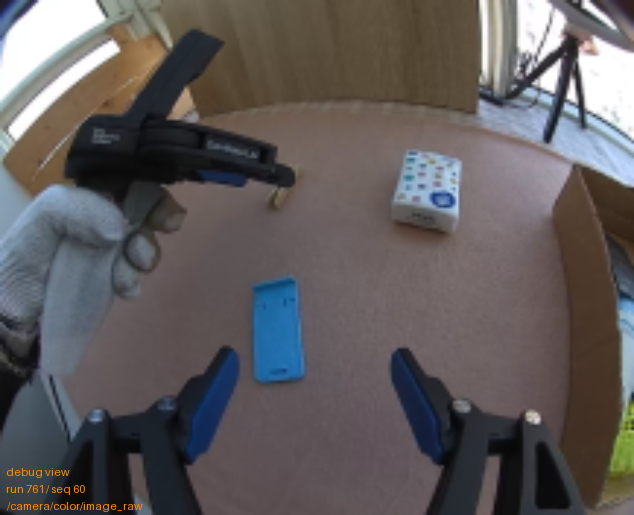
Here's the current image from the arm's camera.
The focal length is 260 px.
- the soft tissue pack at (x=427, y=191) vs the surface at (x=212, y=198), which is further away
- The surface at (x=212, y=198)
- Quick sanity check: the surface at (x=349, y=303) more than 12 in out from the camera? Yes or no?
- No
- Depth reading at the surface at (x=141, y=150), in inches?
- 4.1 in
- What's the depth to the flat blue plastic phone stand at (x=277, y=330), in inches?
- 7.4 in
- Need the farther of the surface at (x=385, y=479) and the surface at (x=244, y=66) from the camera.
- The surface at (x=244, y=66)
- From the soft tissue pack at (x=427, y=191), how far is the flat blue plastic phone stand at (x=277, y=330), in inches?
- 6.2 in
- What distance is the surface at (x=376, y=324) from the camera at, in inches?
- 6.9 in
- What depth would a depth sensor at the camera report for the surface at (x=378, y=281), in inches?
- 7.6 in
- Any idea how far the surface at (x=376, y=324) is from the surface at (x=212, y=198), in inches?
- 9.7 in
